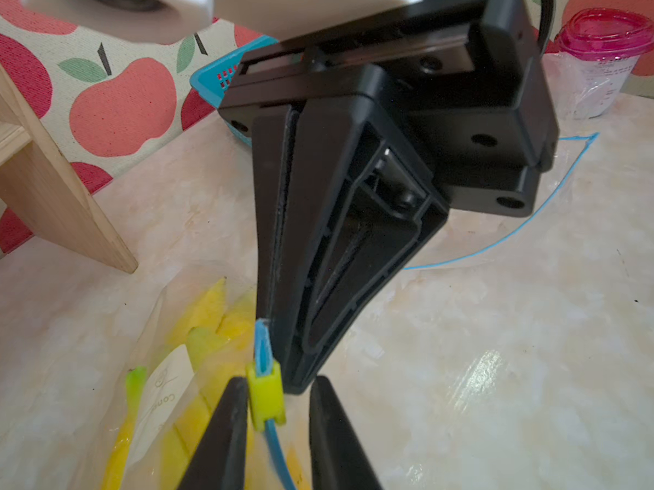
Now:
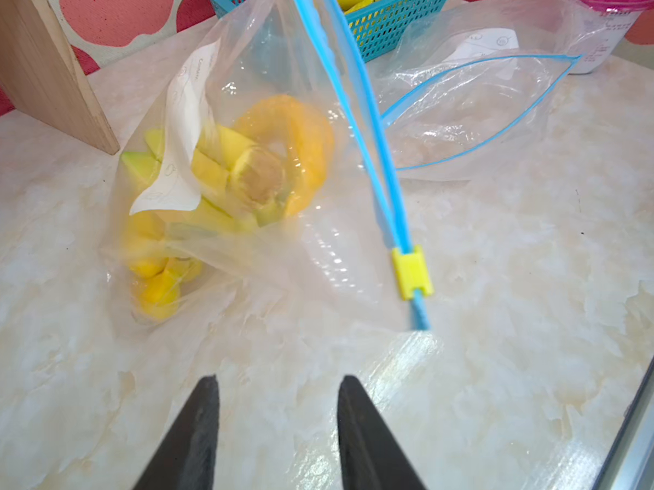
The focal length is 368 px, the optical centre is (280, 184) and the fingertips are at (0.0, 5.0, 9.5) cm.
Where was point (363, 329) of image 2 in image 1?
[416, 452]
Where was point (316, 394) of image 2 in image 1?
out of view
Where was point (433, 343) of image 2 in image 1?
[498, 463]
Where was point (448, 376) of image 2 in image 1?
out of view
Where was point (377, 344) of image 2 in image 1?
[435, 470]
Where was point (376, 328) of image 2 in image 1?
[430, 451]
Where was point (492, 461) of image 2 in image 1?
out of view
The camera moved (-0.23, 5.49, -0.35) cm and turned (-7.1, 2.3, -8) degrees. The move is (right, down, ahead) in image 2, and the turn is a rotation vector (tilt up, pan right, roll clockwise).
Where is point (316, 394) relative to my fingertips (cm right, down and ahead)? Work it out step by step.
Match in image 1: out of view, so can't triangulate
Depth by eye ≈ 29.0 cm
Right of the camera ≈ 2.9 cm
Down from the camera ≈ 15.5 cm
From the fingertips = (right, down, depth) - fingertips = (2.9, 15.5, 29.0) - (0.0, 5.0, 9.5) = (2.9, 10.5, 19.5) cm
Between the fingers? no
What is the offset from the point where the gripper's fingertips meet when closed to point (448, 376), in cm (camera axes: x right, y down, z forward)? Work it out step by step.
Match in image 1: out of view, so can't triangulate
Depth by eye ≈ 29.3 cm
Right of the camera ≈ 13.4 cm
Down from the camera ≈ 14.4 cm
From the fingertips = (right, down, depth) - fingertips = (13.4, 14.4, 29.3) - (0.0, 5.0, 9.5) = (13.4, 9.4, 19.8) cm
Between the fingers? no
